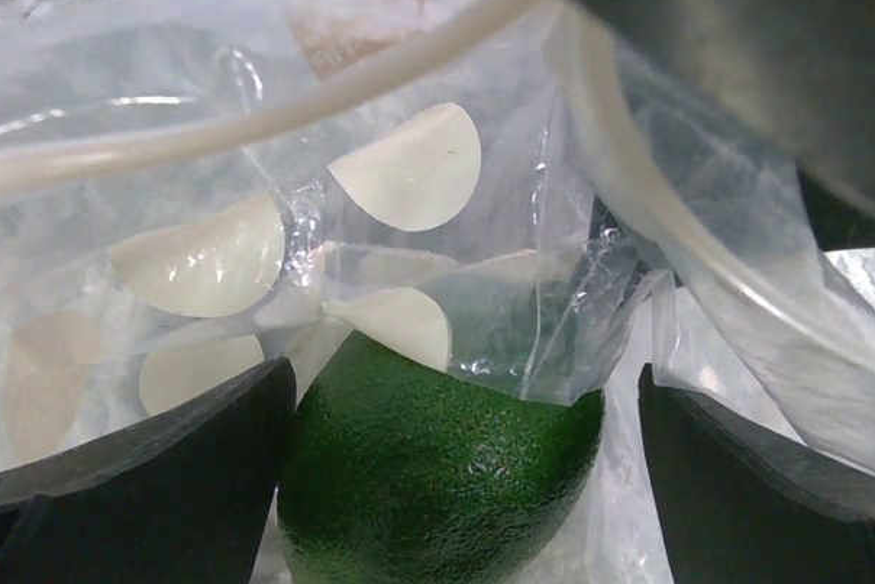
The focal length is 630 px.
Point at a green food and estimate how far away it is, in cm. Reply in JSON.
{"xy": [436, 471], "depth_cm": 11.7}
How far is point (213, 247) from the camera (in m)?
0.166
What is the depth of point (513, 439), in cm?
12.1
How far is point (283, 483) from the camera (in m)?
0.130
